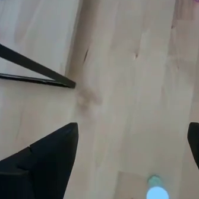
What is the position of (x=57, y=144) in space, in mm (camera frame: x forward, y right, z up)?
(80, -17, -19)

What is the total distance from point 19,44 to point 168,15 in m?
0.252

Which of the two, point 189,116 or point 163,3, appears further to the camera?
point 163,3

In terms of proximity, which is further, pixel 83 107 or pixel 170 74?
pixel 83 107

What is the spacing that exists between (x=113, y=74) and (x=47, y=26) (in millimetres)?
130

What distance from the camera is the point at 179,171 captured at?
278mm

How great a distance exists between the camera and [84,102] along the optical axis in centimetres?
32.8

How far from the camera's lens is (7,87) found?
1.208 ft

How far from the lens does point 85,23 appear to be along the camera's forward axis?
13.71 inches

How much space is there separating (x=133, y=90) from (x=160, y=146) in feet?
0.317

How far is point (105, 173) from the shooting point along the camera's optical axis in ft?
0.993

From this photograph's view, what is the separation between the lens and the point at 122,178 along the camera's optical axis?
295 mm

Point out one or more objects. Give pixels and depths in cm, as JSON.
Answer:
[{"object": "green bottle", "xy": [156, 192], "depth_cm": 22.4}]

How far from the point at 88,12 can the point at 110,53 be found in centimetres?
9.0

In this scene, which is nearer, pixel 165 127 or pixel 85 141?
pixel 165 127

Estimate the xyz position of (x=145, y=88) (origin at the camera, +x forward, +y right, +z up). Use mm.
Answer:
(306, 75, 17)

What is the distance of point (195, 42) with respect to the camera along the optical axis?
29.8 cm

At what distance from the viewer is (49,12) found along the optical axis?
317 millimetres
